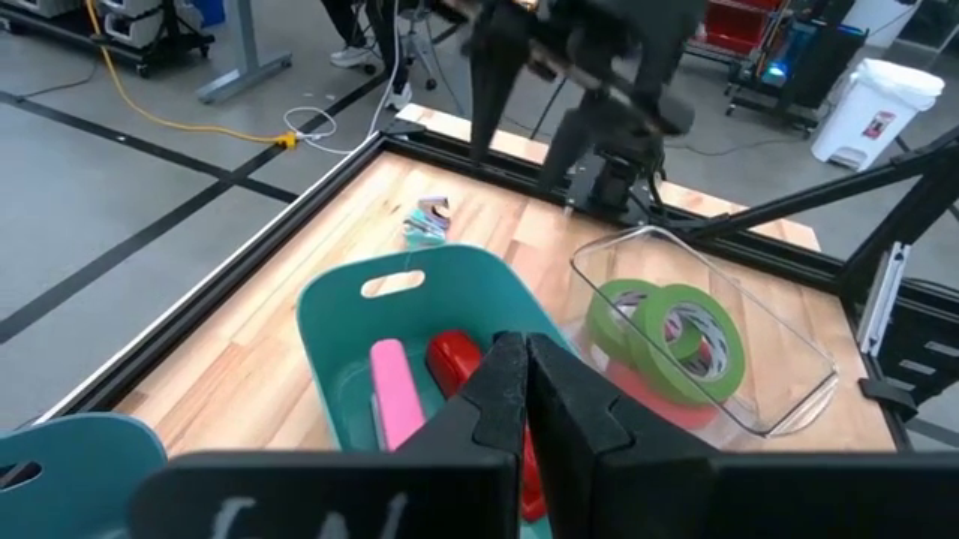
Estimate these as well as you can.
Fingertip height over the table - 321 mm
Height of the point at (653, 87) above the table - 311 mm
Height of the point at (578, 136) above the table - 276 mm
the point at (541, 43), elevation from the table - 320 mm
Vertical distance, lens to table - 407 mm
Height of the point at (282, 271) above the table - 0 mm
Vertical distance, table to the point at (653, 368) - 66 mm
